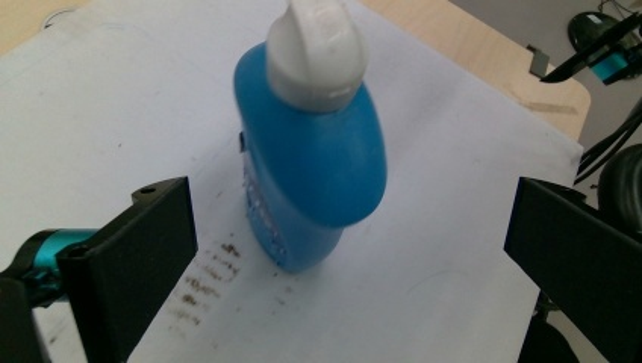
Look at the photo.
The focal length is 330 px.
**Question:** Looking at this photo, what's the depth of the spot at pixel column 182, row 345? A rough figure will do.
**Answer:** 22 cm.

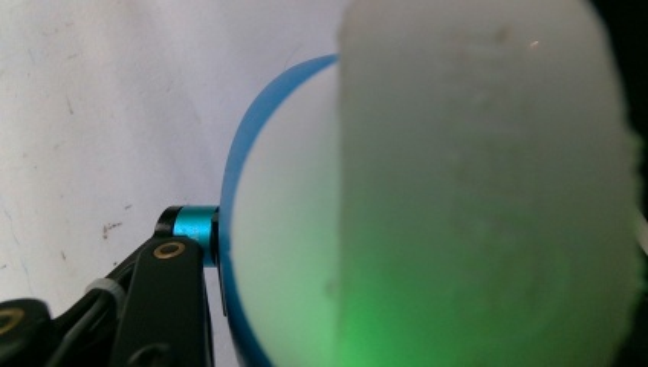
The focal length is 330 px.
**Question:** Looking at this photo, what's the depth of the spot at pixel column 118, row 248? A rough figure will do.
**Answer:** 22 cm.

